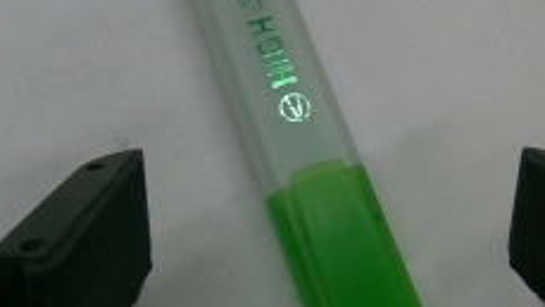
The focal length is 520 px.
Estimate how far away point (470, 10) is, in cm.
15.0
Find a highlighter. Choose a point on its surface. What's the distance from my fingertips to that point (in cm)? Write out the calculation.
Where the fingertips would meet: pixel (334, 177), depth ≈ 11.4 cm
Highlighter: pixel (298, 132), depth ≈ 12.0 cm
Forward = object depth - fingertip depth = 12.0 - 11.4 = 0.6 cm
Right of the fingertips ≈ -0.8 cm
Down from the fingertips ≈ -1.0 cm
Total distance = sqrt(forward^2 + right^2 + down^2) = sqrt(0.6^2 + (-0.8)^2 + (-1.0)^2) = 1.4 cm
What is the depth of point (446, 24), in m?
0.15
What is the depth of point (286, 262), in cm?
11.5
